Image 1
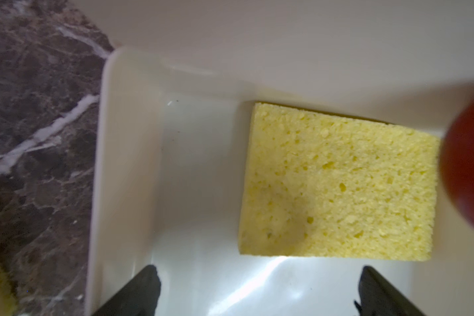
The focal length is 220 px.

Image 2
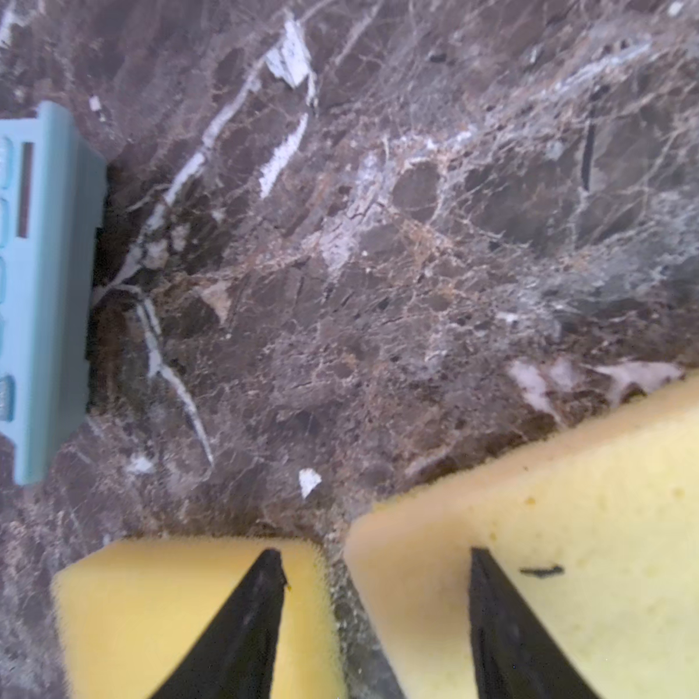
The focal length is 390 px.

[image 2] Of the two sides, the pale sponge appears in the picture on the left.
